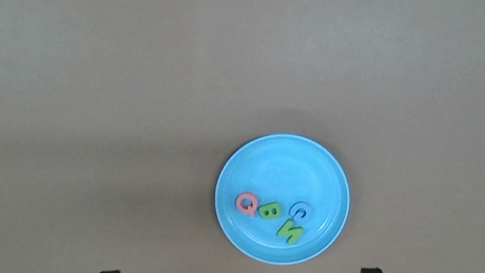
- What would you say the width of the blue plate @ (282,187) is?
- Best guess: 0.198 m.
